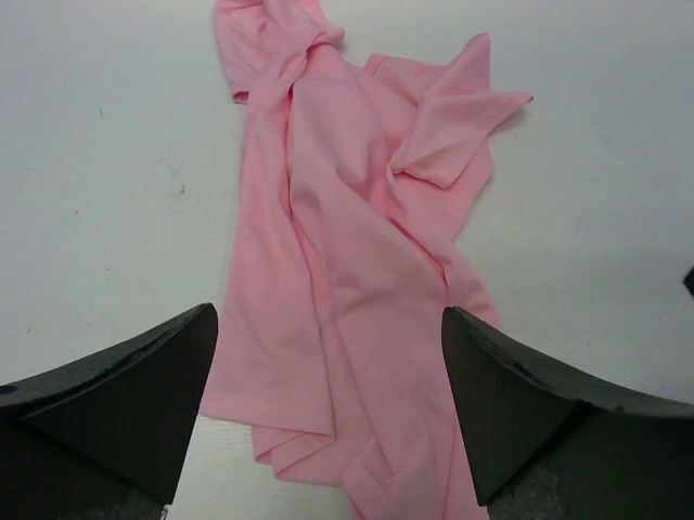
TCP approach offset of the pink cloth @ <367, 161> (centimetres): 22
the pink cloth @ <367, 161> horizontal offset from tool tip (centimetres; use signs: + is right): 2
